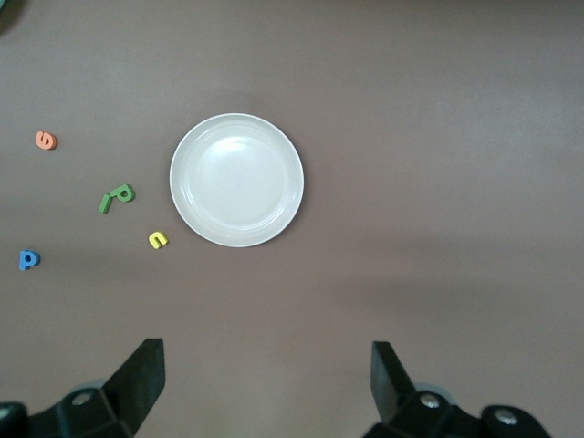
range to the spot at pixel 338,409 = 0.62 metres
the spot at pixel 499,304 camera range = 0.59 metres
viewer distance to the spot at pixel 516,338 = 0.60 metres
